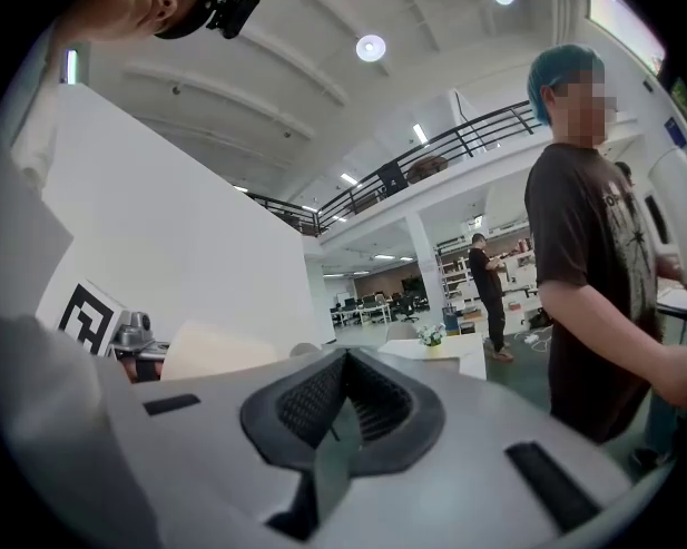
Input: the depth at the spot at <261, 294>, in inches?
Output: 55.4 in.
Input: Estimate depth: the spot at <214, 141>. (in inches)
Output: 128.0 in.
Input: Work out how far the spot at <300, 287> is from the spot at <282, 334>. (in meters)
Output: 0.529 m.
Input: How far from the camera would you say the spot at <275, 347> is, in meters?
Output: 1.373 m.
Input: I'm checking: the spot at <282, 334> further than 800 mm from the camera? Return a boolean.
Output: True
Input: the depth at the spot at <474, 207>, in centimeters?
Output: 323.2 cm.
